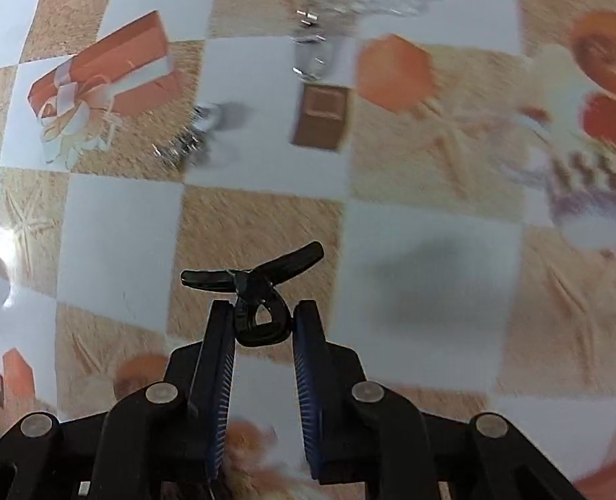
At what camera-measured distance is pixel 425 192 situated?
0.467 feet

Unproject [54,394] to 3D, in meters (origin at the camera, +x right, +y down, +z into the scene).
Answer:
(-0.132, 0.081, 0.181)

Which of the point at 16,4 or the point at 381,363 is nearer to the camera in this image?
the point at 381,363

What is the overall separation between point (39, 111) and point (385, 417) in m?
0.218

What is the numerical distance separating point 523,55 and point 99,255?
199 millimetres

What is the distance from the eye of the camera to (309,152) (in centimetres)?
15.0

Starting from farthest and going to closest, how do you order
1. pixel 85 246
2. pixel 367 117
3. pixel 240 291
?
1. pixel 85 246
2. pixel 367 117
3. pixel 240 291

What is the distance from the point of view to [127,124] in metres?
0.167

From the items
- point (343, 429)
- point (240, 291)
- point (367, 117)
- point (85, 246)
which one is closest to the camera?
point (343, 429)

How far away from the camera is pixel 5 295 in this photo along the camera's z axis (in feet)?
0.614

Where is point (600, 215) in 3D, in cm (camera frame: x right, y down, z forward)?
(11.2, -1.0, 12.8)

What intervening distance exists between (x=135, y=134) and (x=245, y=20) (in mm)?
69

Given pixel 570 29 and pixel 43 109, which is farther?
pixel 43 109

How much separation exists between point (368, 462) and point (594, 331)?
0.387 ft

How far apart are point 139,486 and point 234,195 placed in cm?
12.1

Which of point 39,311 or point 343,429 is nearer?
point 343,429

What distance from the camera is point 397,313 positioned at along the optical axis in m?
0.146

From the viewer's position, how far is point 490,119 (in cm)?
13.6

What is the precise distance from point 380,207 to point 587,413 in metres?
0.123

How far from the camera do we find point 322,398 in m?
0.077

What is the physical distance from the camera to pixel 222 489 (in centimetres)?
15.6

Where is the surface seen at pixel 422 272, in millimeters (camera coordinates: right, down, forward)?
(41, 8, 143)

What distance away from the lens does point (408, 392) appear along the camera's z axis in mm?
145
